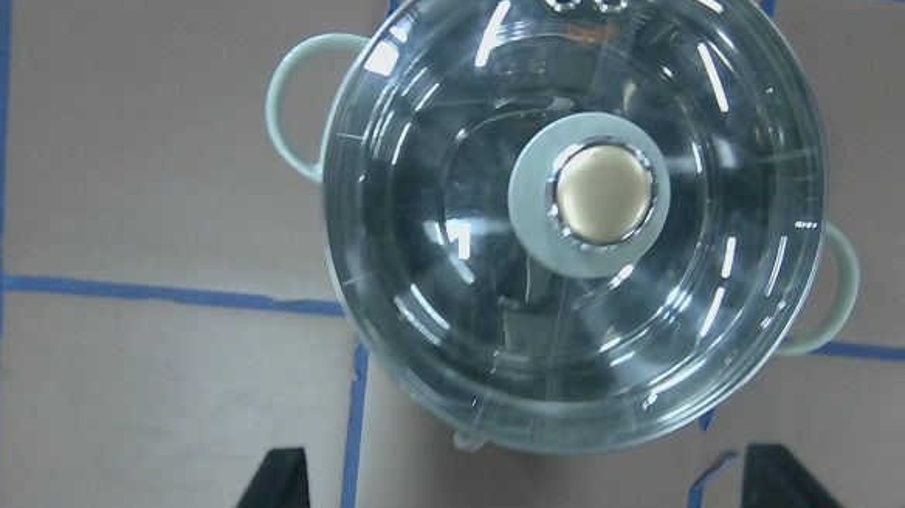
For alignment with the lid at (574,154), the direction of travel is right.
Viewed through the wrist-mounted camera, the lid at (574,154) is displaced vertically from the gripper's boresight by 7 cm up.
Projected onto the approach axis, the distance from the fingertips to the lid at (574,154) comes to 14 cm.
